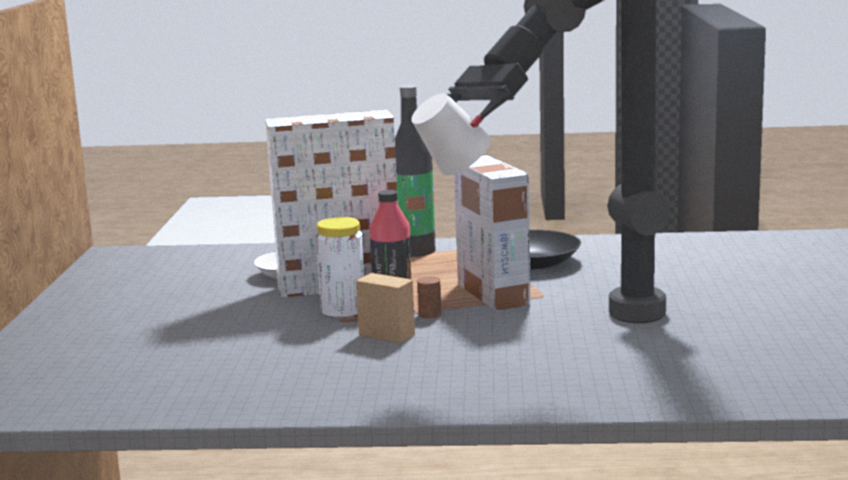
Q1. Which has more distance from the camera: the box at (385, 307) or the surface at (757, 30)?
A1. The surface at (757, 30).

Q2. Which of the two, the cup at (449, 134) or the surface at (599, 172), is further from the camera?
A2. The surface at (599, 172).

Q3. Hey, which is nearer the camera, the surface at (430, 222) or the cylinder at (429, 297)?
A3. The cylinder at (429, 297).

Q4. which one closer to camera, the surface at (396, 306) or the surface at (116, 289)?
A4. The surface at (396, 306).

Q5. Estimate depth: the bottle at (390, 238).
A5. 1.94 meters.

Q6. is the camera less than 2.4 meters away from the surface at (664, 351)
Reply YES or NO.
A6. YES.

Q7. How far is the surface at (54, 98) from me, looking through this camera?
A7. 2.19 meters.

Q8. Could you work out the distance between the cup at (449, 134) and the box at (385, 307)?
A8. 0.29 meters.

